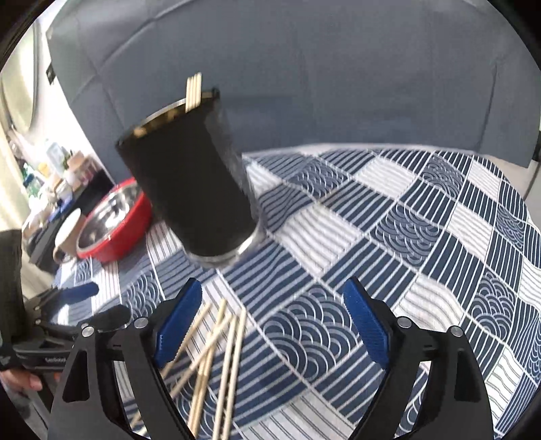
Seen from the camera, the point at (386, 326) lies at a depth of 0.068 m.
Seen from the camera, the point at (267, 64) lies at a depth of 0.239 m.
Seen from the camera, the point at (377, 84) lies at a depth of 0.229 m.
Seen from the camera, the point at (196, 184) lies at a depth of 0.158 m.
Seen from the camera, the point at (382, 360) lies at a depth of 0.060 m.
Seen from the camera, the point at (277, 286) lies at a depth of 0.198 m.
